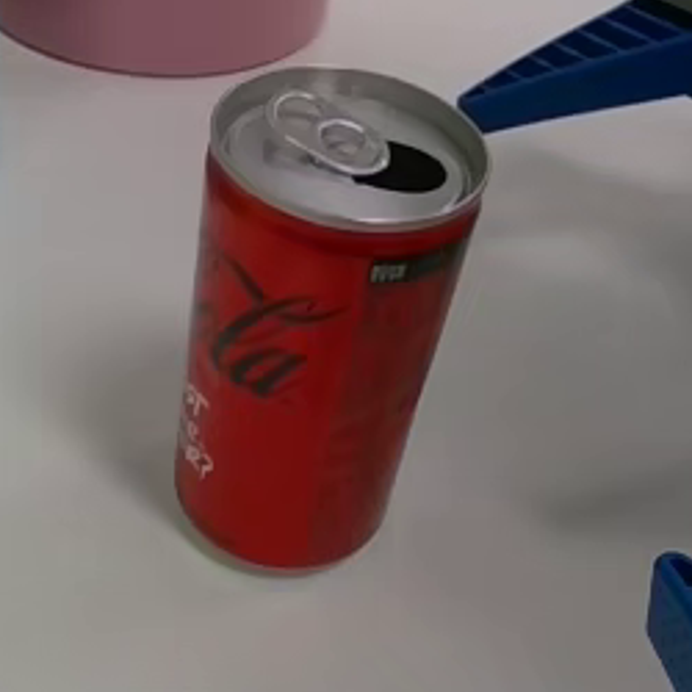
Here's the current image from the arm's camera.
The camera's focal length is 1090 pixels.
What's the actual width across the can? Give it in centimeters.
4.8 centimeters
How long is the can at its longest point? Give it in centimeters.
10.9 centimeters
